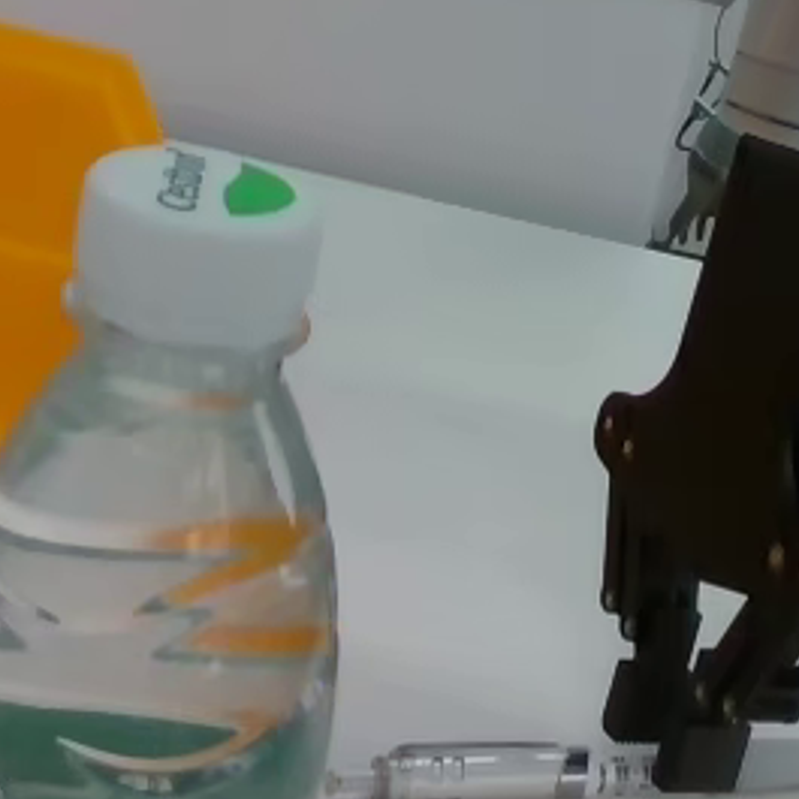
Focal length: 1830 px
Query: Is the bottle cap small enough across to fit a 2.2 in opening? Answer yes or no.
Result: yes
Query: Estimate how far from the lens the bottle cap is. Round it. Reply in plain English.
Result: The bottle cap is at a depth of 9 in.
